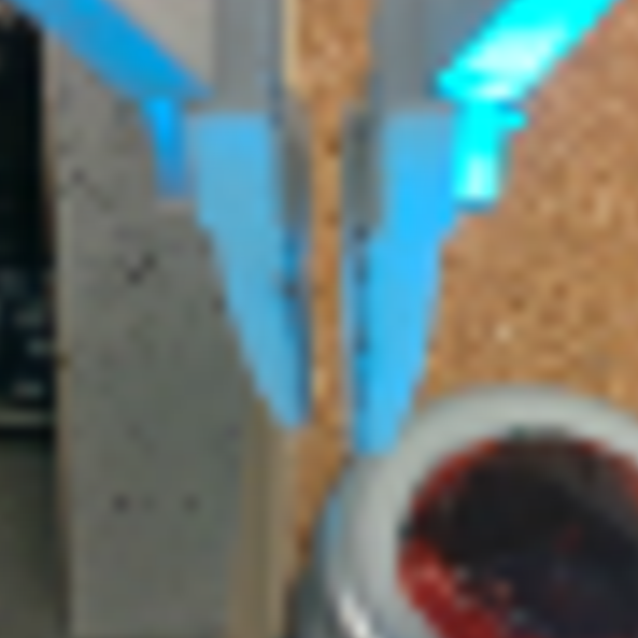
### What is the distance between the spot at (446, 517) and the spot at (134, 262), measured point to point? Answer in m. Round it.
Somewhere around 1.1 metres.

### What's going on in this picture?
Two blue gripper fingers point down over a speckled brown surface, beside a grey panel and a round, pale-rimmed object with a dark and red interior.

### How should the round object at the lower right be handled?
Gently, by its rim, keeping it upright.

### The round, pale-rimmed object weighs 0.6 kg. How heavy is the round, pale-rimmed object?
0.6 kg

